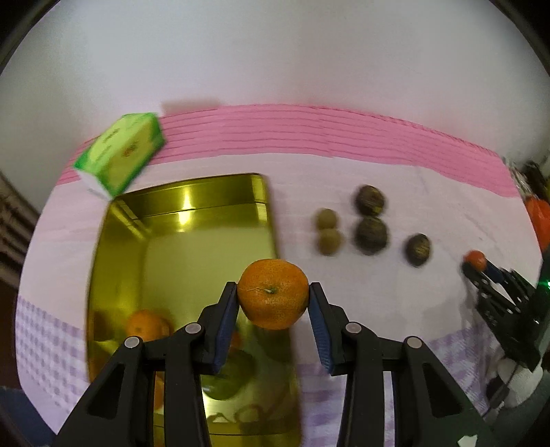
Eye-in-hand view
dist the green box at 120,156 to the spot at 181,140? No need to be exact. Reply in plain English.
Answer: The green box at 120,156 and the spot at 181,140 are 11 centimetres apart.
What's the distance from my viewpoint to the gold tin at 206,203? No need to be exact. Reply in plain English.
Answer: The z-distance from the camera to the gold tin at 206,203 is 22 centimetres.
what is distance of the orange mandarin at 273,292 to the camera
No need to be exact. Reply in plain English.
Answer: From where the picture was taken, the orange mandarin at 273,292 is about 10 centimetres away.
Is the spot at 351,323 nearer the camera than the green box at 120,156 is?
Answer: yes
